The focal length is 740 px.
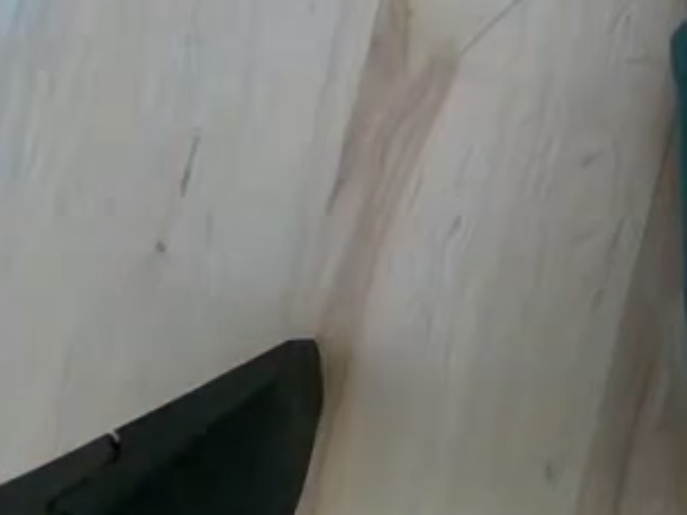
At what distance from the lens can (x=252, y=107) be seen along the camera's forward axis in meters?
0.115

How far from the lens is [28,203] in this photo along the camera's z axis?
12.3 cm

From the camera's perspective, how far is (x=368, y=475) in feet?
0.369

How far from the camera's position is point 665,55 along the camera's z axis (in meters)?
0.101

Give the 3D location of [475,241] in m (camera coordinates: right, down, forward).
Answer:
(0.020, -0.002, 0.108)

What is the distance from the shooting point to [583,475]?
0.105 m

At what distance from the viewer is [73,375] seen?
0.400ft

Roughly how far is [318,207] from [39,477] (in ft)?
0.173

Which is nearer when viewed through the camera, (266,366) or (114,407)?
(266,366)

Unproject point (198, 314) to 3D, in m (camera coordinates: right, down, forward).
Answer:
(-0.021, 0.008, 0.117)

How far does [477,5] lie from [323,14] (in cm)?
2.3

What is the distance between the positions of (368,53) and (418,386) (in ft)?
0.165

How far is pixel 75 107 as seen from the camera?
4.75 inches

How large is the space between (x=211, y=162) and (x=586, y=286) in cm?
5.9

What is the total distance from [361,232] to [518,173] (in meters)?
0.025

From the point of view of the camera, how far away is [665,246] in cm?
10.2

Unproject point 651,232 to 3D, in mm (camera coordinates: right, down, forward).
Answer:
(45, -4, 102)

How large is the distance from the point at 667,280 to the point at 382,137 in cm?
4.8

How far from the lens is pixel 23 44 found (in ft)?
0.401
